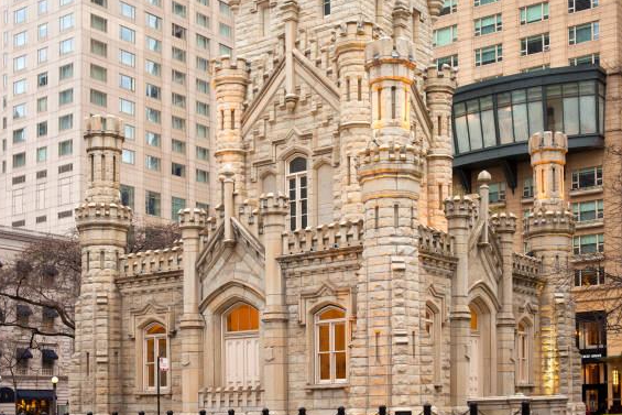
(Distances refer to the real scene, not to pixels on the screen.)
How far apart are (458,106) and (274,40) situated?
1619 inches

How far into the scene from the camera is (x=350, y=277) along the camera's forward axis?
32.8 m

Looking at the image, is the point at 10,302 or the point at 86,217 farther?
the point at 10,302

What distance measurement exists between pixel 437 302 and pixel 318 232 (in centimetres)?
456

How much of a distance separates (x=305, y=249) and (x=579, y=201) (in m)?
47.3

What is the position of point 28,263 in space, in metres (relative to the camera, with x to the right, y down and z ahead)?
(-15.85, 3.15, 58.10)

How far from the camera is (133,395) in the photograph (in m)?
38.7

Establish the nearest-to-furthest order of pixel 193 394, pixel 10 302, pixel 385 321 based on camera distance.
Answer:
pixel 385 321, pixel 193 394, pixel 10 302

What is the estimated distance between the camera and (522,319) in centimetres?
4014

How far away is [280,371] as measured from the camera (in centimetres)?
3378

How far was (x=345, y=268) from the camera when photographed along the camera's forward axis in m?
32.9

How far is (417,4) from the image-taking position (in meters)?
42.4

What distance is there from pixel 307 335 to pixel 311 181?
7.12 meters

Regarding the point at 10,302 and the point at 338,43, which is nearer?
the point at 338,43

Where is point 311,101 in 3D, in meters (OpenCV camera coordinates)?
(0.00, -3.97, 38.99)

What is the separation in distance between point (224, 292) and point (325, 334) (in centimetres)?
448

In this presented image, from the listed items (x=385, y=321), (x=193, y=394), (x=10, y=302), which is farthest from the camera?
(x=10, y=302)

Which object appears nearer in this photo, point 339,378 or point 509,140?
point 339,378

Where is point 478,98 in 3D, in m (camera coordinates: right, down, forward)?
(12.60, -8.20, 78.29)

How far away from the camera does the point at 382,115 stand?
31837mm

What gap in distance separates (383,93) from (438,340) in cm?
842

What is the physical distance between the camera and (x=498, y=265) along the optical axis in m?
38.2

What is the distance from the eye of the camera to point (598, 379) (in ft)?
250
